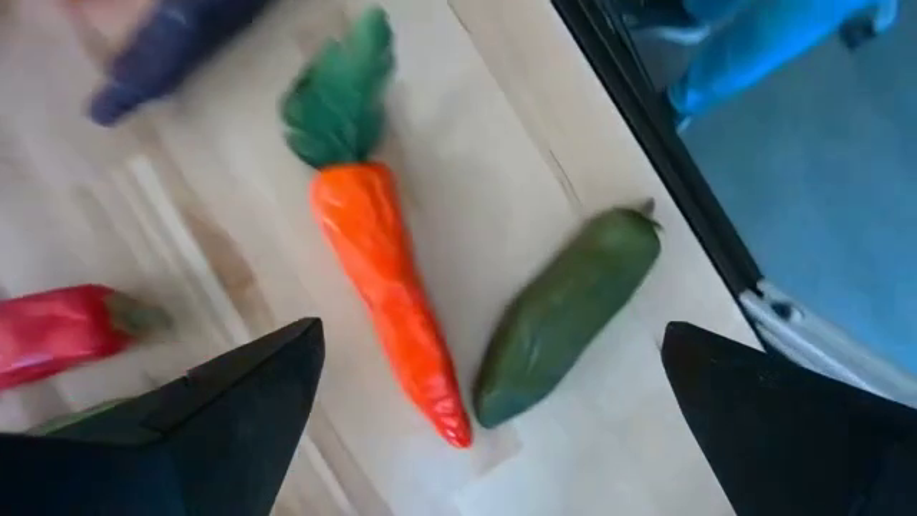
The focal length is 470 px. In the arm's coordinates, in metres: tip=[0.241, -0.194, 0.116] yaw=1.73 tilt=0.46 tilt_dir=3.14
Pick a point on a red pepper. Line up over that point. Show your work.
Red pepper: pixel (68, 327)
Going straight down, the gripper lands at: (462, 325)
Offset right in the picture ≈ -0.171 m
Offset up in the picture ≈ 0.001 m
Picture right, in the arm's axes = (cos(yaw), sin(yaw)) = (cos(1.73), sin(1.73)) = (-0.159, 0.987)
Picture up, in the arm's axes = (-sin(yaw), cos(yaw)) = (-0.987, -0.159)
Move = offset right · picture right + offset up · picture up = -0.171 · (-0.159, 0.987) + 0.001 · (-0.987, -0.159) = (0.026, -0.169) m
Target = tip + move = (0.241, -0.194) + (0.026, -0.169) = (0.267, -0.363) m
Length of the move = √(0.026² + (-0.169)²) = 0.171 m
Lined up already (within 0.02 m)? 0.171 ≥ 0.02, so no
